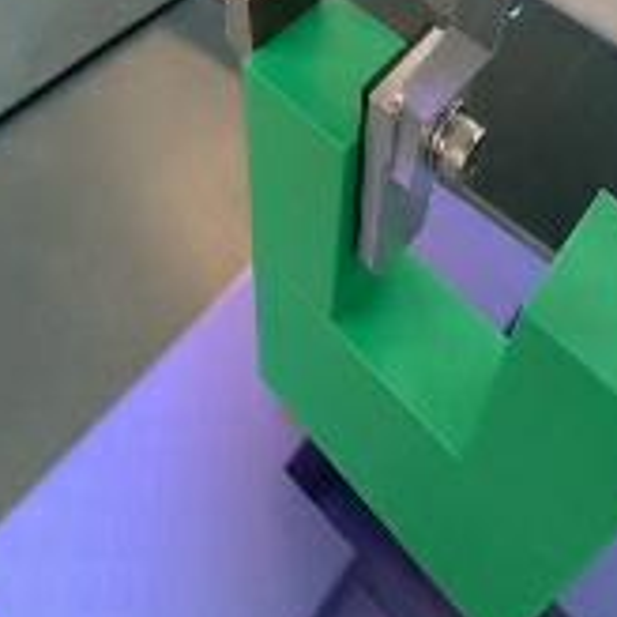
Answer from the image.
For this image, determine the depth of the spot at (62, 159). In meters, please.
Looks like 0.379 meters.
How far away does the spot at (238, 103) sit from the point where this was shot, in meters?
The camera is 0.402 meters from the spot at (238, 103).
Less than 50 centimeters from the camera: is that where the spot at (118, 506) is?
yes
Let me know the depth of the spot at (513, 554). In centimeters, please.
Approximately 14.3 centimeters.
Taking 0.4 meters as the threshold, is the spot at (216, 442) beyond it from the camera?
no
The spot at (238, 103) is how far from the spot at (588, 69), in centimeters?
That's roughly 21.8 centimeters.
